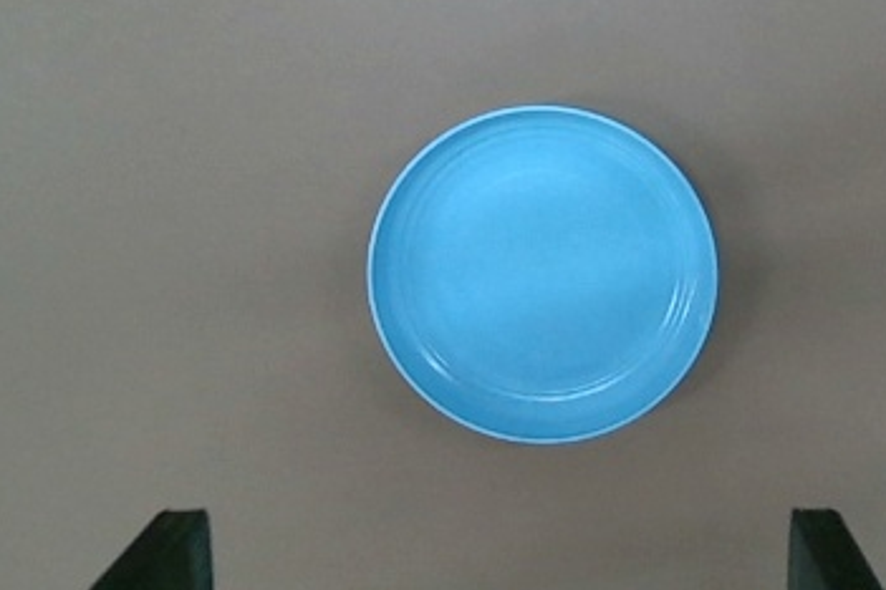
the blue plate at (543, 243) distance from fingertips (cm):
40.6
